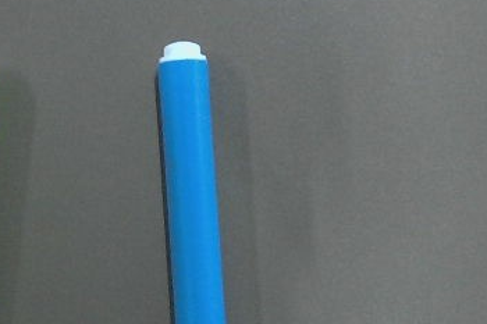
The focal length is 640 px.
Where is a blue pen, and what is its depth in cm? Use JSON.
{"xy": [195, 259], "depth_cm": 19.5}
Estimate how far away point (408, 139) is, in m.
0.209
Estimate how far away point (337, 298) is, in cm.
20.5
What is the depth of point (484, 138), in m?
0.208
